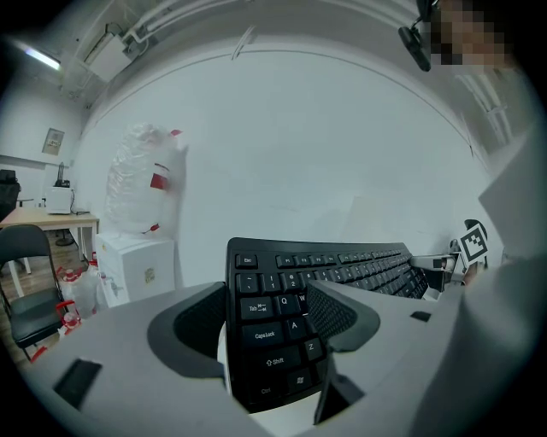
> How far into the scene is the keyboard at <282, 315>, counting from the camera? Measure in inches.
3.2 inches.
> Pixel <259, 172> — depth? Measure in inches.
20.8 inches.
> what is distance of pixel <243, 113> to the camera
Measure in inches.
20.7 inches.
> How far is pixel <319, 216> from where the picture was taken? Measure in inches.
20.2 inches.
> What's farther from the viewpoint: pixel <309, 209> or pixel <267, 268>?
Pixel <309, 209>.
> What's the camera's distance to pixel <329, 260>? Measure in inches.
4.6 inches.
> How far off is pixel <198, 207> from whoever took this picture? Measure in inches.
21.6 inches.
